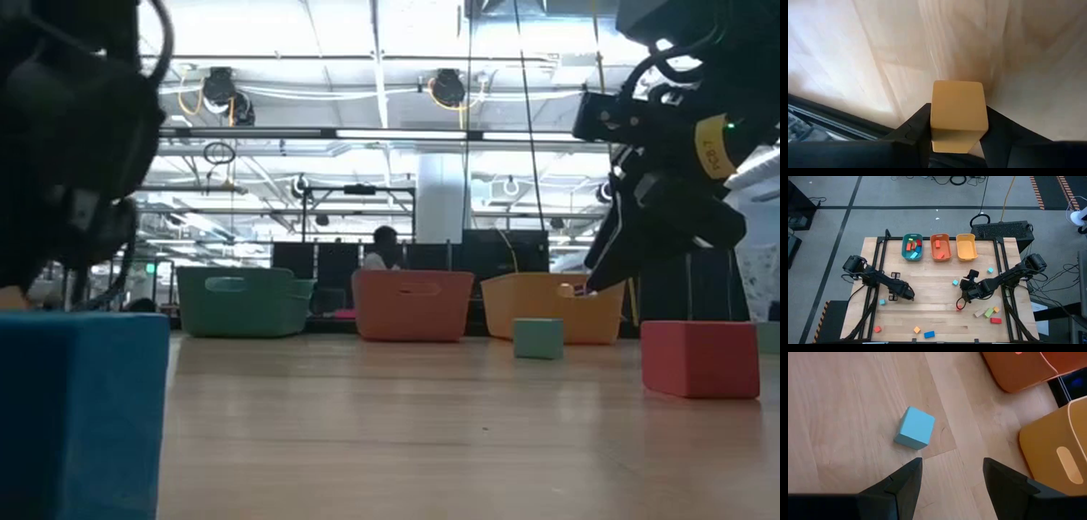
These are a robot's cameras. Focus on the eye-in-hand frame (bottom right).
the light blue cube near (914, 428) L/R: left
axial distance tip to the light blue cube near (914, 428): 4.0 centimetres
